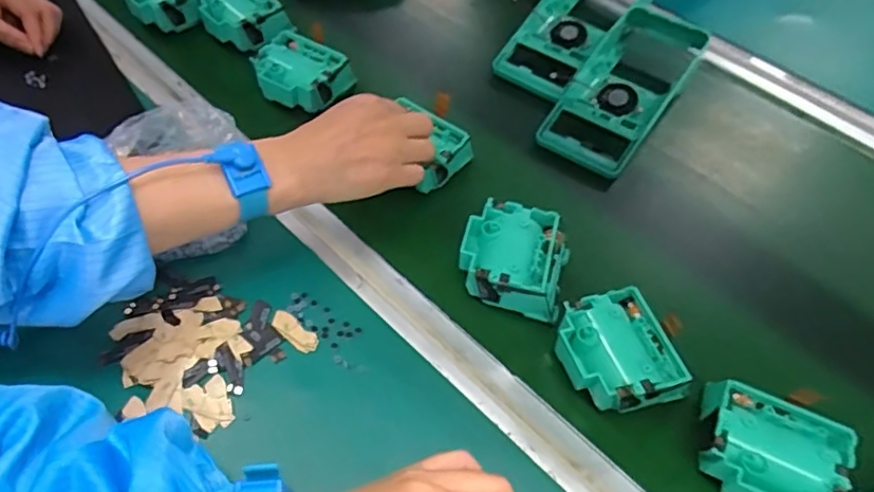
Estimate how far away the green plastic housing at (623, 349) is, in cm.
42.3
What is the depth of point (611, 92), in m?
0.547
